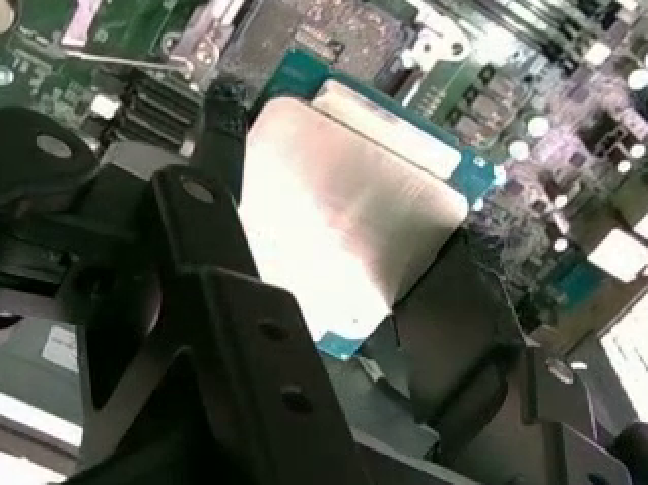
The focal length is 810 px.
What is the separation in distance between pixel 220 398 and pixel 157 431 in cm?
1.3

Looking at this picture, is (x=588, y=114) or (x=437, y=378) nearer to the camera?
(x=437, y=378)

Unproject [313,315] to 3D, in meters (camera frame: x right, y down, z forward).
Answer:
(-0.002, 0.014, 0.157)

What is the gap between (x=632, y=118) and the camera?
334 millimetres

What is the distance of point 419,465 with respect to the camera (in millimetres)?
91

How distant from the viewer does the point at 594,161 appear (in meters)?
0.343

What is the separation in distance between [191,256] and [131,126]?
240 mm

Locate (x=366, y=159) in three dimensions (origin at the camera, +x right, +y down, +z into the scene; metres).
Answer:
(0.007, -0.014, 0.141)

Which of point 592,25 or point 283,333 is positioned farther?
point 592,25

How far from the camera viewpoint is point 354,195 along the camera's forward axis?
0.144 metres

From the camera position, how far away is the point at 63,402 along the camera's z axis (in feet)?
0.708

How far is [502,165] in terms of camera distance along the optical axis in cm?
34.2

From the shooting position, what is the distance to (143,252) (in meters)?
0.102

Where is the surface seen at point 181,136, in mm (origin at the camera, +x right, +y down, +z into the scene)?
(-58, -43, 326)

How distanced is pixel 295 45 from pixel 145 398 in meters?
0.240

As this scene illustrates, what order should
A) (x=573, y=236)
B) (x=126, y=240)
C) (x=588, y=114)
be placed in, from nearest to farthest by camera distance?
(x=126, y=240) < (x=588, y=114) < (x=573, y=236)

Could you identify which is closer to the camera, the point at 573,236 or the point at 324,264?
the point at 324,264

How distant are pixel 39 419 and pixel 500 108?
8.45 inches

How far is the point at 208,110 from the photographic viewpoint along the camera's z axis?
137 mm

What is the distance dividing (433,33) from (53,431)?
198 mm

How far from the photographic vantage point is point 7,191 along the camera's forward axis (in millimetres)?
91

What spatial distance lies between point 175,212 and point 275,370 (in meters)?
0.030

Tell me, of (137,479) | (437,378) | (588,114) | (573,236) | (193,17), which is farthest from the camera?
(573,236)
